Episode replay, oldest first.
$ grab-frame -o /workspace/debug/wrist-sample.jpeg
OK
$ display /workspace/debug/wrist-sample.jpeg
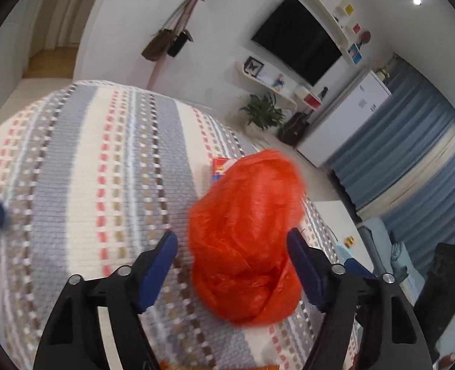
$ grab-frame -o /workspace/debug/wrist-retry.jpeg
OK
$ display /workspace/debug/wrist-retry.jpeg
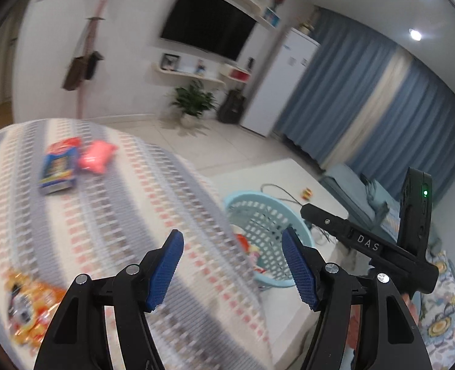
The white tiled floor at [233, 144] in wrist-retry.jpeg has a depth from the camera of 2.171 m.
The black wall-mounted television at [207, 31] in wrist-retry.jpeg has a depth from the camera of 1.404 m.
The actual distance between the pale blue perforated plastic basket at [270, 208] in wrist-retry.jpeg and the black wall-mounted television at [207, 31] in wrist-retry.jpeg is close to 1.848 m.
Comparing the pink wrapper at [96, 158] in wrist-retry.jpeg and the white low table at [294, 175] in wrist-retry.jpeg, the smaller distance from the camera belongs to the pink wrapper.
